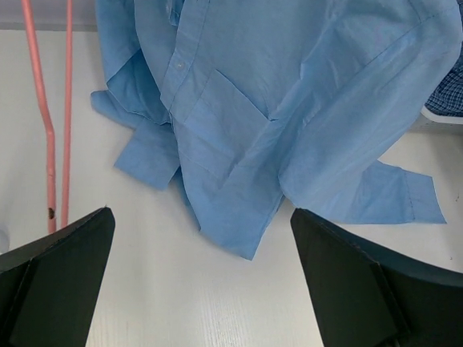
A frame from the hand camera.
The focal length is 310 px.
### Right or left: which way to slide the gripper toward the shirt located at (x=271, y=101)?
right

### Along the approach axis, how far is the shirt located at (x=271, y=101) ahead of the jaws?
20.4 cm

